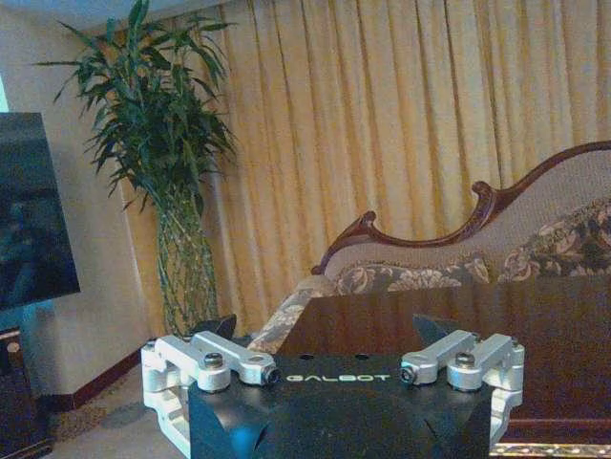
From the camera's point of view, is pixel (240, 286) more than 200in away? no
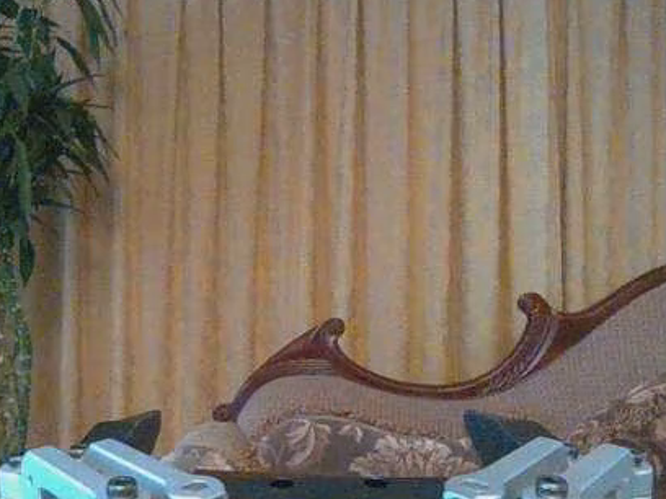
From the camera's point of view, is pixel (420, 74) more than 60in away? yes
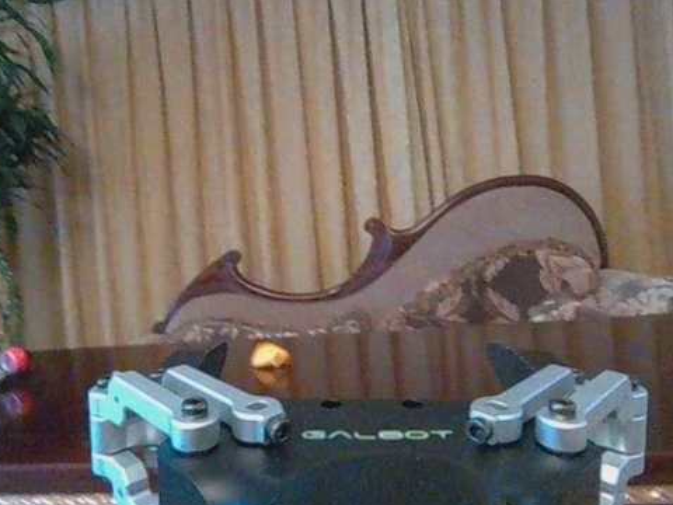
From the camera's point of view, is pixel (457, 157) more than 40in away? yes
